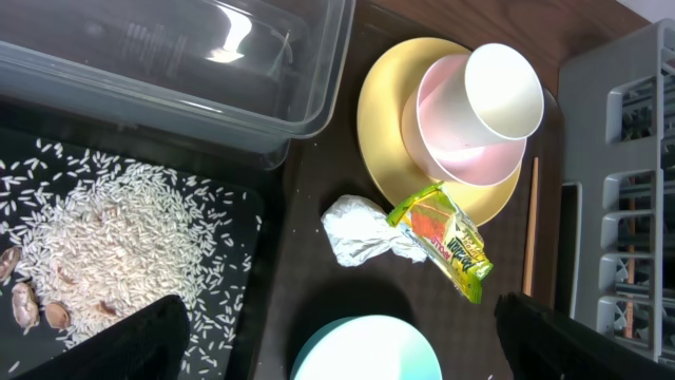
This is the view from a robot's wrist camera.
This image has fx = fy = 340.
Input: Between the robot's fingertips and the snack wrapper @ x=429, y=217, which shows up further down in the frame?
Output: The robot's fingertips.
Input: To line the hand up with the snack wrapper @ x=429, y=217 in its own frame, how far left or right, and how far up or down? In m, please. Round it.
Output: 0.07 m to the right and 0.07 m down.
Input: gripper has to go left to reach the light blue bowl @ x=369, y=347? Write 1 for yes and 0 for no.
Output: 0
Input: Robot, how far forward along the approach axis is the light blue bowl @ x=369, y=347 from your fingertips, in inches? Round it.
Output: 5 in.
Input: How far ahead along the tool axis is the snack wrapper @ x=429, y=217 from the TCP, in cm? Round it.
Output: 17 cm.
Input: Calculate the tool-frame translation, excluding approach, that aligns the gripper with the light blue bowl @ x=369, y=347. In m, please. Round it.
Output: 0.02 m to the right and 0.16 m down.
